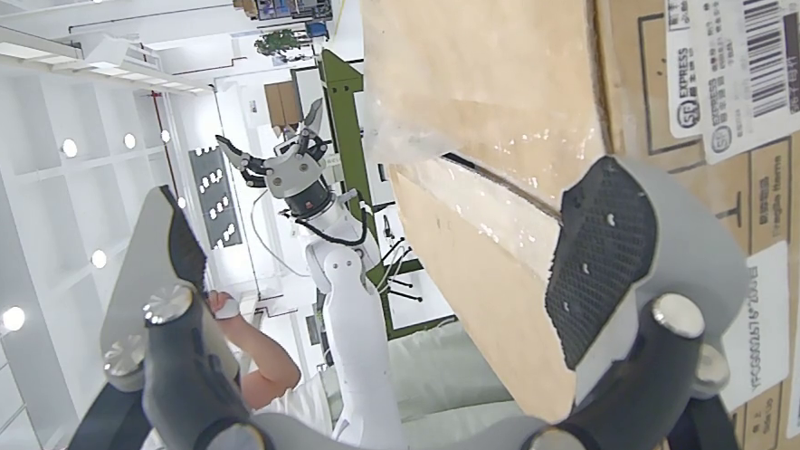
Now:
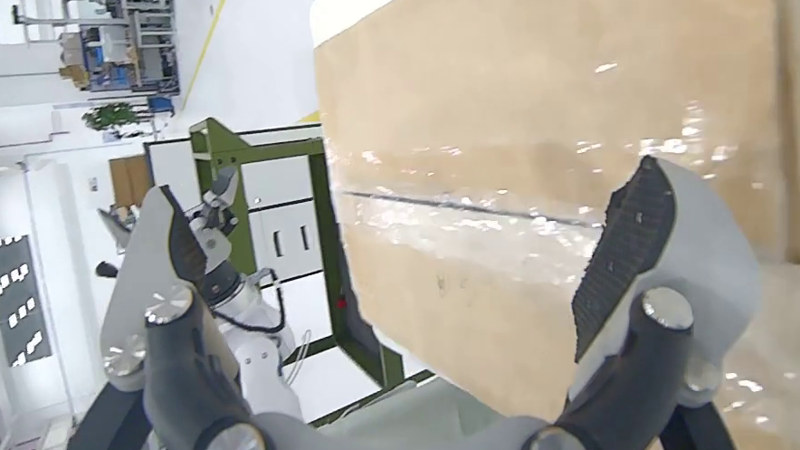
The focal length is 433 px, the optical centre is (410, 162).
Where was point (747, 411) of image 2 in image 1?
hidden
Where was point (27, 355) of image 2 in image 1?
[224, 241]
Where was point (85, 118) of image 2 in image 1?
[257, 44]
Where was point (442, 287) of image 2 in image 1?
[438, 225]
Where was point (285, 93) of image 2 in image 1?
hidden
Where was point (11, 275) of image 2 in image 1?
[210, 177]
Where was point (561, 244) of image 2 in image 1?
[486, 208]
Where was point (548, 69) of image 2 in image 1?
[465, 36]
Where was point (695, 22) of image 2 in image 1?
out of view
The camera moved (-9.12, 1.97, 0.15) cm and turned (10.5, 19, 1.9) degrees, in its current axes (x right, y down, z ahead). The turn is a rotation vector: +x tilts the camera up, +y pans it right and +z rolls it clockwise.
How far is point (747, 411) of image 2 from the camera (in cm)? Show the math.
In image 1: hidden, so can't triangulate
Depth ~ 12.7 cm
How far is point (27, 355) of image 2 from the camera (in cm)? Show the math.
In image 1: (224, 241)
Lens distortion: too large to triangulate
Depth ~ 531.5 cm
